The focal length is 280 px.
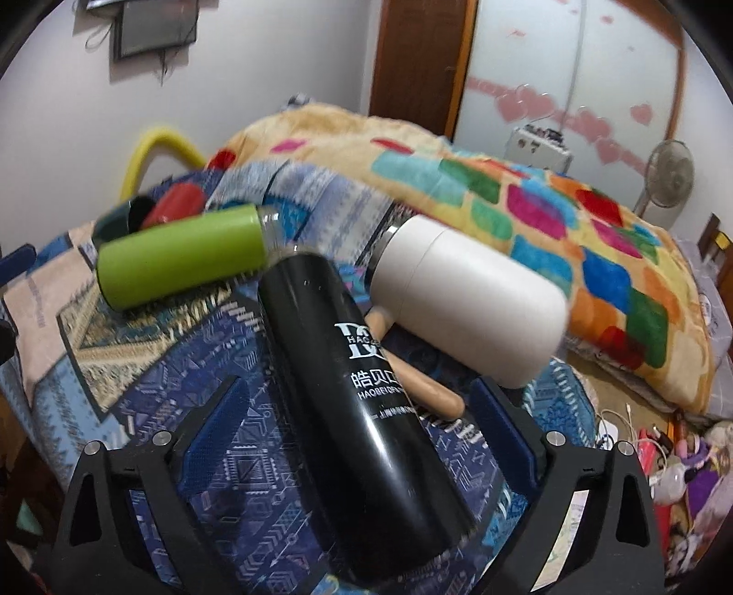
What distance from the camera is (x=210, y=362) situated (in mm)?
187

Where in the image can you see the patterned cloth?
(220, 457)

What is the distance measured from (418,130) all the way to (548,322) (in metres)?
0.969

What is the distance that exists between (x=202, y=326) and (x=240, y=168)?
0.513 metres

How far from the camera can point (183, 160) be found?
1.097m

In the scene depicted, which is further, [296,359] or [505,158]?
[505,158]

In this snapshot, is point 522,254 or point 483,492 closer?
point 483,492

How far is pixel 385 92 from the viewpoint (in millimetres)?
2127

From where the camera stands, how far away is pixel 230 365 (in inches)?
7.40

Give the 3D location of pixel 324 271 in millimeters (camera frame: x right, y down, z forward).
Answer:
(-21, -20, 175)

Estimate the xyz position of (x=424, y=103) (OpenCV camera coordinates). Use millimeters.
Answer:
(597, -1806, 2029)

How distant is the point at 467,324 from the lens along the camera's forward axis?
166mm

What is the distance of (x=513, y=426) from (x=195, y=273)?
0.816 ft

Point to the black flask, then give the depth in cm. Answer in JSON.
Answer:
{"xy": [361, 389], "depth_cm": 12.1}

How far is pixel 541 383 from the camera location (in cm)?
22.0

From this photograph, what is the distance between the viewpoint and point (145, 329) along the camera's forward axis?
0.198m

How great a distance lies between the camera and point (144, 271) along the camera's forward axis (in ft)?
0.620

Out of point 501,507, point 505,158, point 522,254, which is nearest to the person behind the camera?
point 501,507

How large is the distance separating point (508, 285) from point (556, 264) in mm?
394
